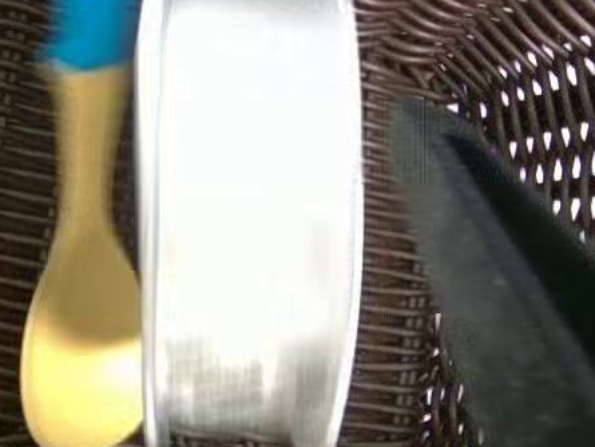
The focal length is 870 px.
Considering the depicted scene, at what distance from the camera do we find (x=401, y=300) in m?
0.28

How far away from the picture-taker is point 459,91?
293 millimetres

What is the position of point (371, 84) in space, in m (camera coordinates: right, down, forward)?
(0.022, -0.044, 0.281)

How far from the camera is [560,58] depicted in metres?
0.26

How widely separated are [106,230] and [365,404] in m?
0.10

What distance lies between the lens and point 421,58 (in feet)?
0.94

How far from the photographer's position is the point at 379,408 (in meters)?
0.28

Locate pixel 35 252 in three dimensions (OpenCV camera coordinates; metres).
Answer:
(-0.072, 0.008, 0.232)

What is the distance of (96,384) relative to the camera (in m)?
0.22

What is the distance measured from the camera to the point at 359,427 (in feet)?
0.89

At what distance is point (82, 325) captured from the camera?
215 millimetres

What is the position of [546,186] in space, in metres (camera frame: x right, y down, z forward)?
(0.068, -0.011, 0.269)

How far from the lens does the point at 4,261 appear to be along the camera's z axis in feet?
0.74
